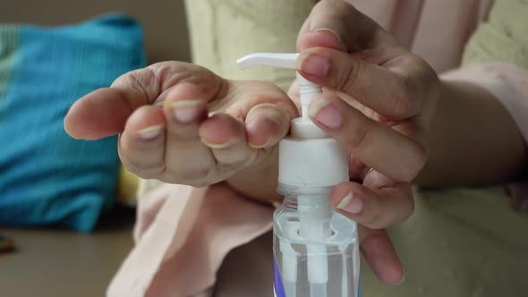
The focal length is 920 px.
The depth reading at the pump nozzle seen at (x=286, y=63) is 15.8 inches.
